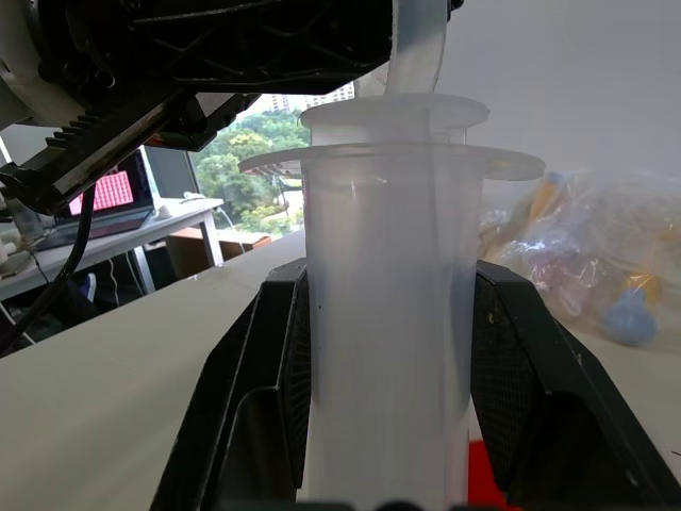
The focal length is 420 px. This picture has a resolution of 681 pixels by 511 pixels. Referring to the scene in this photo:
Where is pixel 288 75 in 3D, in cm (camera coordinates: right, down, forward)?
(-1.0, -3.9, 9.0)

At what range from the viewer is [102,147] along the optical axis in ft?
0.33

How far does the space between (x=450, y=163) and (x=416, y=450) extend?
0.06 metres

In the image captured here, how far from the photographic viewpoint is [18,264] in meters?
0.90

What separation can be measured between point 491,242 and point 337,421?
0.36 meters

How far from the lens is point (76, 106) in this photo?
117mm

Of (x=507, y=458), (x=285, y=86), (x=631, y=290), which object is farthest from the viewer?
(x=631, y=290)

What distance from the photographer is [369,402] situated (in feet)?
0.28

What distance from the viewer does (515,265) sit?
378 millimetres

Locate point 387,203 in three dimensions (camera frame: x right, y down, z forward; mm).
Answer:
(9, -9, 75)

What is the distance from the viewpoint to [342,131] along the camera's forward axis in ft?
0.26

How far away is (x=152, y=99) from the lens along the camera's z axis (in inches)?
4.23

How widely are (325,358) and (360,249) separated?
24mm

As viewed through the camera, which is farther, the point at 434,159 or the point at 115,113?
the point at 115,113

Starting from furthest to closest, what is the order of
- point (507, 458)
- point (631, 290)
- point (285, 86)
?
point (631, 290), point (285, 86), point (507, 458)

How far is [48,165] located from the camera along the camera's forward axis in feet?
0.31

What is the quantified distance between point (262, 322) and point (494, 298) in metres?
0.04

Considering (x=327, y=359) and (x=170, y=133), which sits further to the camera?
(x=170, y=133)

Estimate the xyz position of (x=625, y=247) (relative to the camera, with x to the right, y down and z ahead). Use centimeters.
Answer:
(26.4, -0.7, 37.7)

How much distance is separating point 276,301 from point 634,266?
0.39 m

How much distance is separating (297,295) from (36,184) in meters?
0.06

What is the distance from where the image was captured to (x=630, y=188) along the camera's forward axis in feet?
1.43

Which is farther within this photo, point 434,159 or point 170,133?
point 170,133
